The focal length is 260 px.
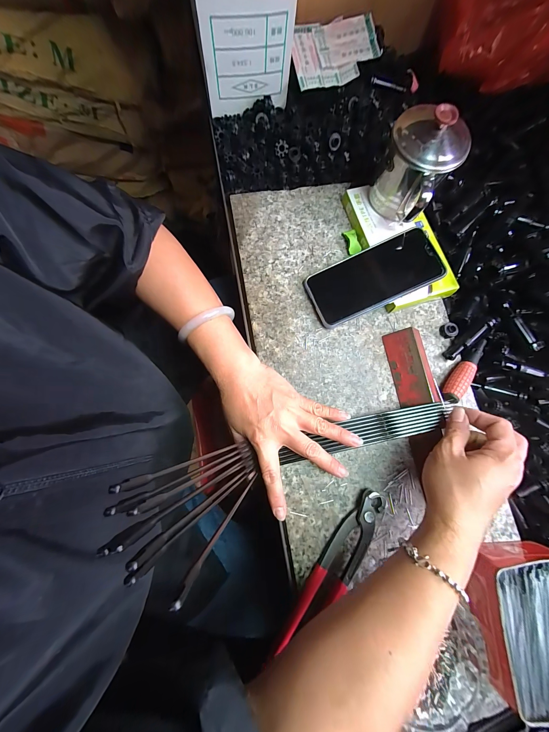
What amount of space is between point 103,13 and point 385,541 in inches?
43.81

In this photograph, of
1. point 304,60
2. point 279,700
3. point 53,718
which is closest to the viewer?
point 53,718

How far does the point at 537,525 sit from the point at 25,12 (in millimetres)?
1297

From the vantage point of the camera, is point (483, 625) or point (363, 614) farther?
point (483, 625)

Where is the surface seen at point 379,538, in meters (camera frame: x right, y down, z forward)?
(0.116, 0.190, 0.287)

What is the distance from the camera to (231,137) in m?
0.380

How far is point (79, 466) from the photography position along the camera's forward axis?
0.204 metres

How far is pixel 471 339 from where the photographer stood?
0.319 meters

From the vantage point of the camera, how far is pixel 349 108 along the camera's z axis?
365 mm

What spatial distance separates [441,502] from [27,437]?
0.305 metres

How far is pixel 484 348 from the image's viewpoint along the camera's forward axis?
12.97 inches

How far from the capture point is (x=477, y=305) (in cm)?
33.7

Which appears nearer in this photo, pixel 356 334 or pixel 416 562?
pixel 416 562

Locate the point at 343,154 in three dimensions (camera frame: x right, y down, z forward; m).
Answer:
(0.099, -0.304, 0.373)

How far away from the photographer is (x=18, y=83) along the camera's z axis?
2.311ft

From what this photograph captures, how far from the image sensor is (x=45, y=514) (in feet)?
0.584

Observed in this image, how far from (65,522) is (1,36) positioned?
107.9 centimetres

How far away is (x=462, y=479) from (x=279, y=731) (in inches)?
8.23

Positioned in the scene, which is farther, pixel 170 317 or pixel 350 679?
pixel 170 317

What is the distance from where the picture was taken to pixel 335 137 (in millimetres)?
362

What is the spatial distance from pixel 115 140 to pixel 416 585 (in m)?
1.299

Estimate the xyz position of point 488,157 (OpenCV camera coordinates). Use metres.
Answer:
(0.326, -0.317, 0.396)

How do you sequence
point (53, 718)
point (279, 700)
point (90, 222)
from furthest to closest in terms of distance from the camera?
point (90, 222) → point (279, 700) → point (53, 718)
